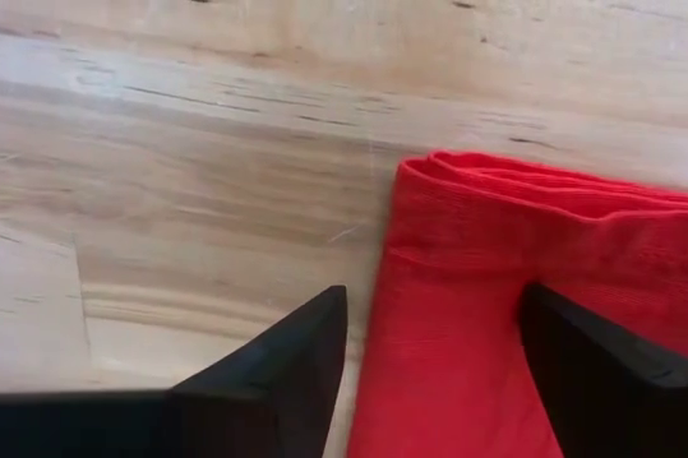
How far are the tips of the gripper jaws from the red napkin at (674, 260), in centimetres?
5.6
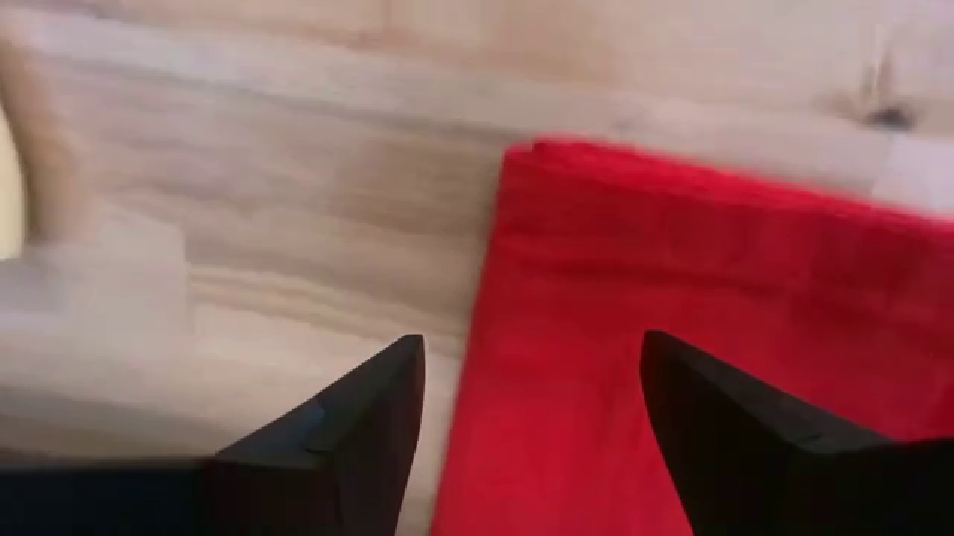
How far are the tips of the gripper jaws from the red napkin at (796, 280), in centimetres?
6.3
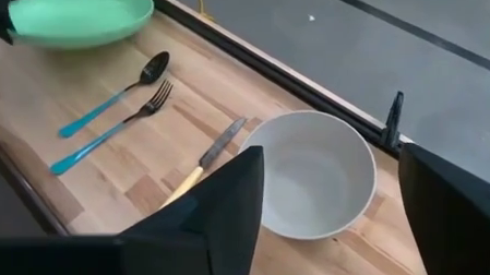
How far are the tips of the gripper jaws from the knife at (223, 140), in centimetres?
42.1
